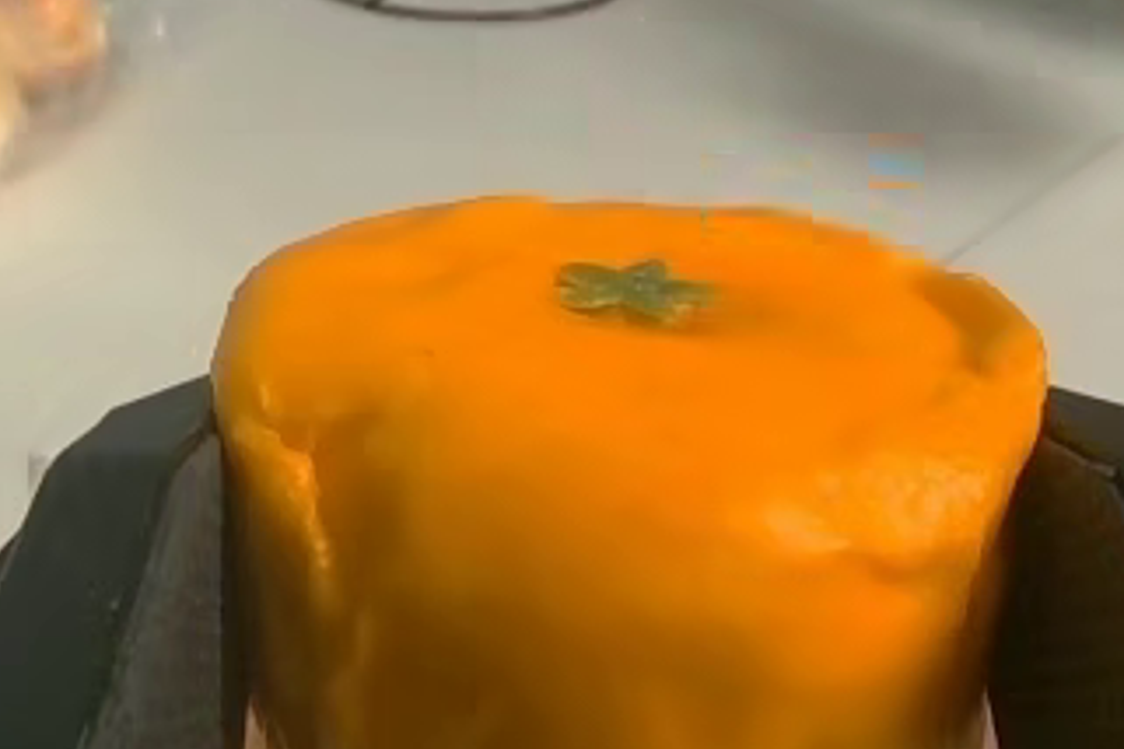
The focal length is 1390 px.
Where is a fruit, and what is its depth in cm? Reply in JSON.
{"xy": [625, 684], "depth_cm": 7.0}
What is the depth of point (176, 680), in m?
0.07
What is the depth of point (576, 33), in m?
0.54
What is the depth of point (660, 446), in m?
0.07
